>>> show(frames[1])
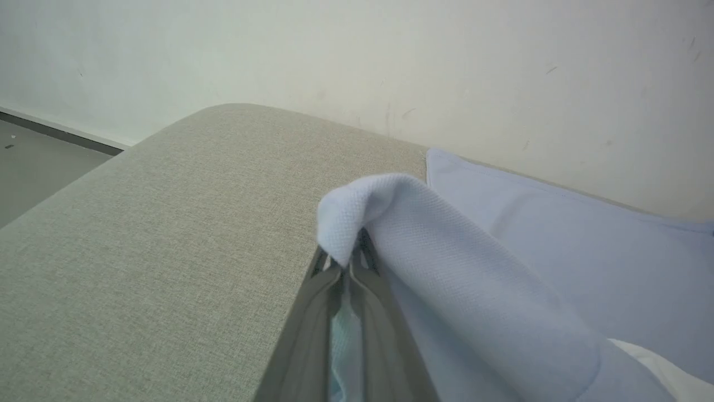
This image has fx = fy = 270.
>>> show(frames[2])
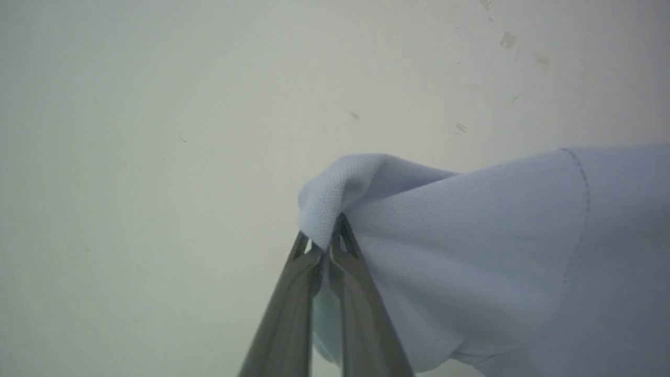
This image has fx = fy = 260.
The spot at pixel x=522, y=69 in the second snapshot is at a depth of 329 millimeters.
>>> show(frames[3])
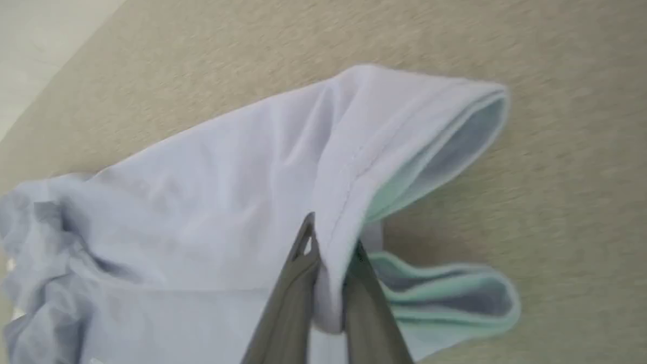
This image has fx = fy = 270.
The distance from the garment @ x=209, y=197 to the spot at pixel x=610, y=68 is 229 millimeters.
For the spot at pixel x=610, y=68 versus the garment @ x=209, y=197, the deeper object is the garment @ x=209, y=197.
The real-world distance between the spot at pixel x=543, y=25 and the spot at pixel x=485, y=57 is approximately 28 millimeters.
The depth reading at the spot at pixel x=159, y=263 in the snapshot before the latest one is 393 millimeters.
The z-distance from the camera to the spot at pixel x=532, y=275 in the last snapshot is 112 millimeters.
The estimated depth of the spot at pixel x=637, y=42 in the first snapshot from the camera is 380 millimeters.
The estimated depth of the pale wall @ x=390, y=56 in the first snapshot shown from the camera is 504 millimeters.
